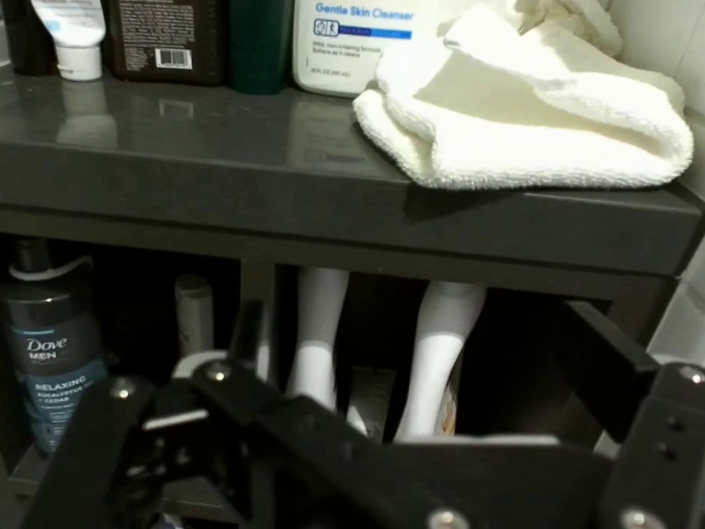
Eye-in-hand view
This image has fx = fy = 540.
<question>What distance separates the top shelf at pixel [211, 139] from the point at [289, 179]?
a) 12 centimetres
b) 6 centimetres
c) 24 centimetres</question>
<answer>b</answer>
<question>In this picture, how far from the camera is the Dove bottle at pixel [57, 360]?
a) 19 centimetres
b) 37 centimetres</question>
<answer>b</answer>
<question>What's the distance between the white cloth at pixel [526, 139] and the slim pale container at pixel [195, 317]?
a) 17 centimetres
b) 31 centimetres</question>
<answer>b</answer>
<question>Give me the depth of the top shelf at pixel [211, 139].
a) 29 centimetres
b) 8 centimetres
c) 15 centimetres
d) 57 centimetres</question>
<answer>a</answer>
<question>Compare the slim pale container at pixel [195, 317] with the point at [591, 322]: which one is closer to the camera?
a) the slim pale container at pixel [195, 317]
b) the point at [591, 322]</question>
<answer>b</answer>
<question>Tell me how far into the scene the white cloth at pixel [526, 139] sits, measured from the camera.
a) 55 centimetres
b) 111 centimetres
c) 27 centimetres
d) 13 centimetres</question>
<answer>c</answer>
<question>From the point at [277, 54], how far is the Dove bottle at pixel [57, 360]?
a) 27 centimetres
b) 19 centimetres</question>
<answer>a</answer>
